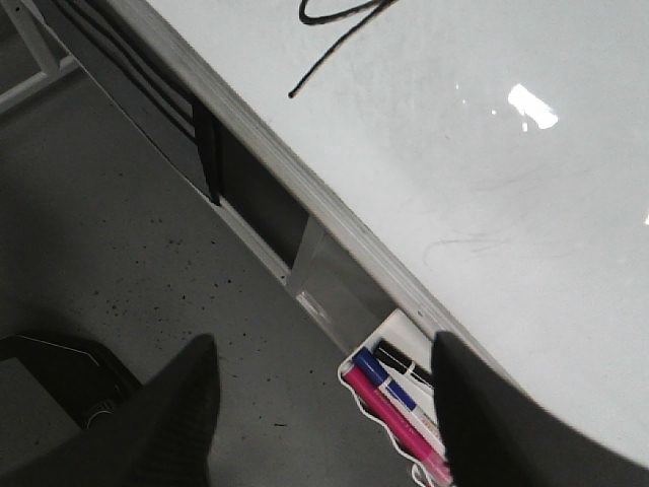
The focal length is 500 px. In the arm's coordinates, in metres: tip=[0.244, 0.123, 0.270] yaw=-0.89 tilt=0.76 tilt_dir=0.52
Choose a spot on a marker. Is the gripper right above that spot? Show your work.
Marker: pixel (355, 377)
Where the gripper would land: (260, 433)
Error right in the image ≈ 0.066 m
Error up in the image ≈ 0.030 m
Image right, in the arm's axes = (cos(yaw), sin(yaw)) = (cos(-0.89), sin(-0.89)) = (0.629, -0.777)
Image up, in the arm's axes = (-sin(yaw), cos(yaw)) = (0.777, 0.629)
Move = error right × image right + error up × image up = 0.066 × (0.629, -0.777) + 0.030 × (0.777, 0.629) = (0.065, -0.032) m
Goal = tip + move = (0.244, 0.123) + (0.065, -0.032) = (0.309, 0.091) m
Distance to move = √(0.065² + (-0.032)²) = 0.072 m
Lined up (within 0.02 m)? 0.072 ≥ 0.02, so no
